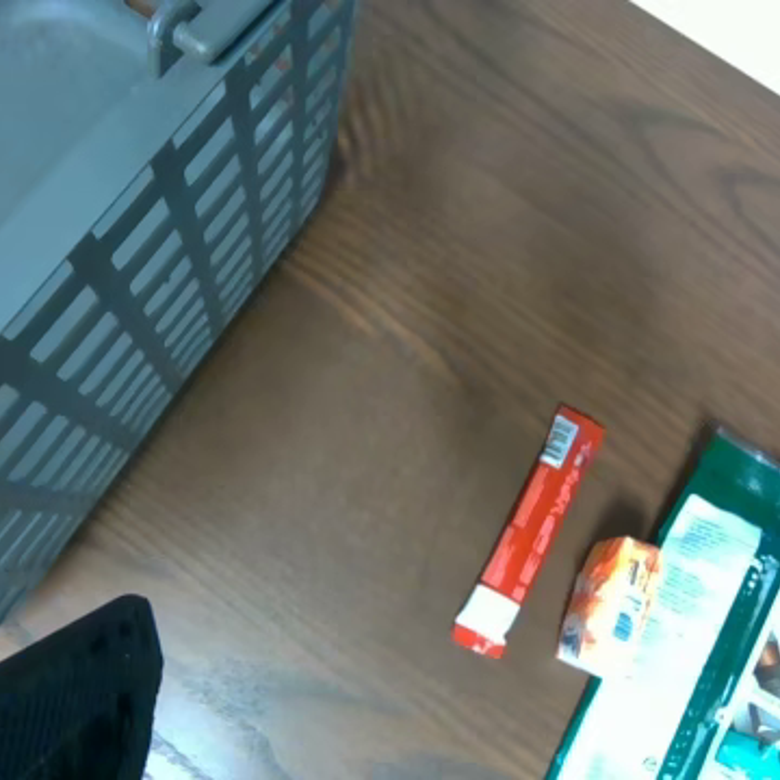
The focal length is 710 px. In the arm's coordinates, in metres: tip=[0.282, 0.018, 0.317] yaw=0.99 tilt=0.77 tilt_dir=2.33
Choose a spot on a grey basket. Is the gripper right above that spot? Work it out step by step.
Grey basket: pixel (27, 375)
Going straight down, the gripper lands at: (356, 605)
Offset right in the picture ≈ -0.113 m
Offset up in the picture ≈ 0.069 m
Picture right, in the arm's axes = (cos(yaw), sin(yaw)) = (cos(0.99), sin(0.99)) = (0.549, 0.836)
Picture up, in the arm's axes = (-sin(yaw), cos(yaw)) = (-0.836, 0.549)
Move = offset right × picture right + offset up × picture up = -0.113 × (0.549, 0.836) + 0.069 × (-0.836, 0.549) = (-0.120, -0.057) m
Goal = tip + move = (0.282, 0.018) + (-0.120, -0.057) = (0.162, -0.039) m
Length of the move = √((-0.120)² + (-0.057)²) = 0.133 m
Lined up (within 0.02 m)? 0.133 ≥ 0.02, so no
